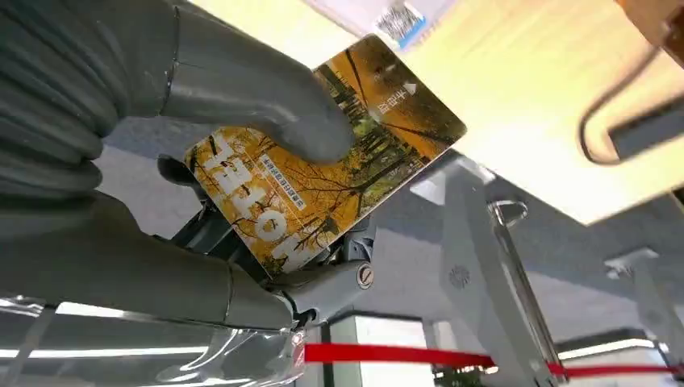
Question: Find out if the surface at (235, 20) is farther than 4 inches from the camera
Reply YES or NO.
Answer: YES

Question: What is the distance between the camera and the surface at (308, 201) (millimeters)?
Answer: 122

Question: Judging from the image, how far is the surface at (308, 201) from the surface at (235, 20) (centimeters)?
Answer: 15.6

